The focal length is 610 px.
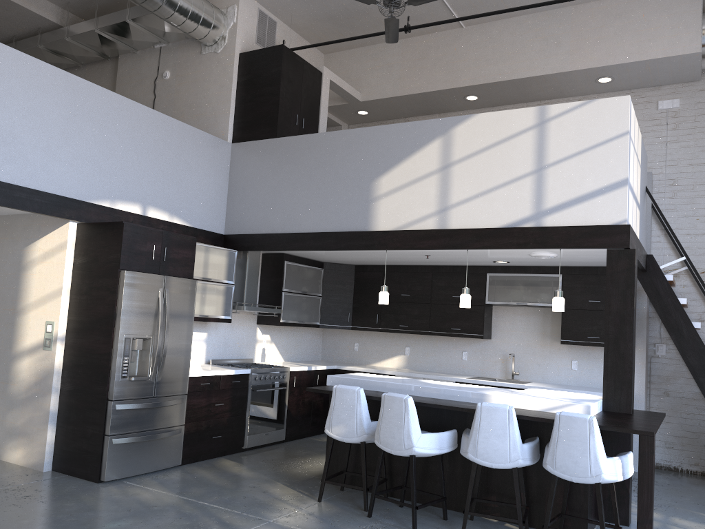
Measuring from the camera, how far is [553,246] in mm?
5267

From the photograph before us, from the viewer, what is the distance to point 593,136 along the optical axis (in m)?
5.23

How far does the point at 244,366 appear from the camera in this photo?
268 inches

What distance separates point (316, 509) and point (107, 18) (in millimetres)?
6427

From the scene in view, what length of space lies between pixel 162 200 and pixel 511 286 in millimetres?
4161

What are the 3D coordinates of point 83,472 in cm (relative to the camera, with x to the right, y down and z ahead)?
(-226, 167, 513)

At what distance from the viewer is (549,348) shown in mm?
7466

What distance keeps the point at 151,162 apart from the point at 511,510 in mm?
4670

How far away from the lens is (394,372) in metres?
7.73

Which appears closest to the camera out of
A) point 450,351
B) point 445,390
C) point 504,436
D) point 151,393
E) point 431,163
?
point 504,436

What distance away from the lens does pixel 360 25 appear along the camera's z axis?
8.16 metres

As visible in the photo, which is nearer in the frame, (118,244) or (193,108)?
(118,244)

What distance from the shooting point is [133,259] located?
5.29m

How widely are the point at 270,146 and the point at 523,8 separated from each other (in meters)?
3.08

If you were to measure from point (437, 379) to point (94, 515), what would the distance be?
14.0 ft

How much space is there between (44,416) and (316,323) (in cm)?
373

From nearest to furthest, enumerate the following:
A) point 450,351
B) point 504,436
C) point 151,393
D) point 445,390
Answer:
point 504,436
point 445,390
point 151,393
point 450,351

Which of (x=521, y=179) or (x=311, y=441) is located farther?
(x=311, y=441)

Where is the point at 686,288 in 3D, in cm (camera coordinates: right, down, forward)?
(391, 17, 716)

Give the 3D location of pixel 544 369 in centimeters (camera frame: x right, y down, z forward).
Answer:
(235, 117, 747)

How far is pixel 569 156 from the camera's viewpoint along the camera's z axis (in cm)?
531

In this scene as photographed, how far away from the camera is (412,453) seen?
4.41m

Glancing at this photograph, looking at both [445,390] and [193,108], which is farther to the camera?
[193,108]
